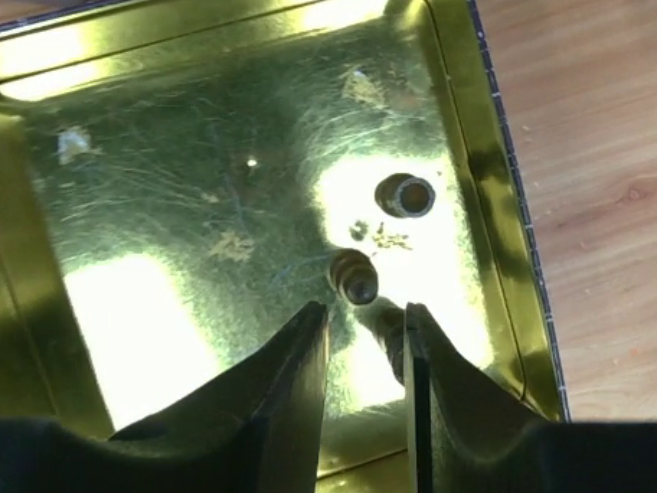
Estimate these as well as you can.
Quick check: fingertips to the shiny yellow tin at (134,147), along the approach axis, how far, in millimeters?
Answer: 81 millimeters
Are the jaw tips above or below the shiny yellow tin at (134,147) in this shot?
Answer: below
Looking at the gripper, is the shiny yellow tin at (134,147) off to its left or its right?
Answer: left
